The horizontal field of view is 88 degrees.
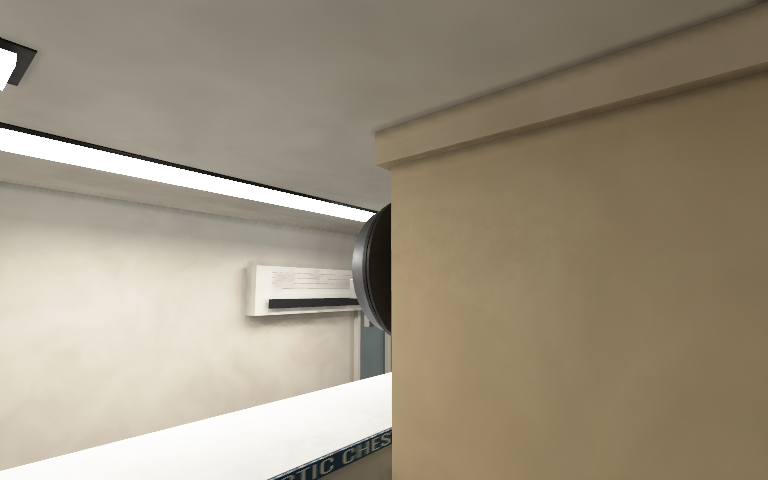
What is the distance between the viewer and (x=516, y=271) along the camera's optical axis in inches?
41.62

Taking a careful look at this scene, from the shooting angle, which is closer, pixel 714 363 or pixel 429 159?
pixel 714 363

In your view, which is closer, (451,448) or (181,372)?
(451,448)

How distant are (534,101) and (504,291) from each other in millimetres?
504

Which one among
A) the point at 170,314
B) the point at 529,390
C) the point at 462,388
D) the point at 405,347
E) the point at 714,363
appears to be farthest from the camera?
the point at 170,314

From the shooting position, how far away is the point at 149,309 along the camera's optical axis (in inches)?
97.59

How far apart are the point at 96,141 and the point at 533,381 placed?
1.68 m

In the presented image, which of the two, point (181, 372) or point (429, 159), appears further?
point (181, 372)

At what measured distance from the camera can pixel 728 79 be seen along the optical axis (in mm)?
814

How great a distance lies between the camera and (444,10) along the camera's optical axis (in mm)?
785

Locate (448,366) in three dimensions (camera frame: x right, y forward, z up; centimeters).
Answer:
(18.8, 115.7, -36.8)

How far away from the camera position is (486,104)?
111.7 centimetres

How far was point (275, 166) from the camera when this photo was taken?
1767mm

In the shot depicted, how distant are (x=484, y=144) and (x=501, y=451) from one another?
837 millimetres

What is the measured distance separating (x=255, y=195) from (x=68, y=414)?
1.54m

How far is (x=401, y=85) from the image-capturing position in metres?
1.07

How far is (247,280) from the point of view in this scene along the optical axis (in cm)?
299.9

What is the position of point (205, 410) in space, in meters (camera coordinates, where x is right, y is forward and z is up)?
(-1.210, 2.695, -1.156)

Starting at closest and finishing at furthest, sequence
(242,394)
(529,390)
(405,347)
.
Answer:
1. (529,390)
2. (405,347)
3. (242,394)

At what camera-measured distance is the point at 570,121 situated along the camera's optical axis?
1.01m

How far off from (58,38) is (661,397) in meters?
1.51

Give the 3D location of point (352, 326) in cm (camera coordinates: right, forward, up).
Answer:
(-30.5, 384.4, -83.6)

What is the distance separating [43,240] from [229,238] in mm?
1059
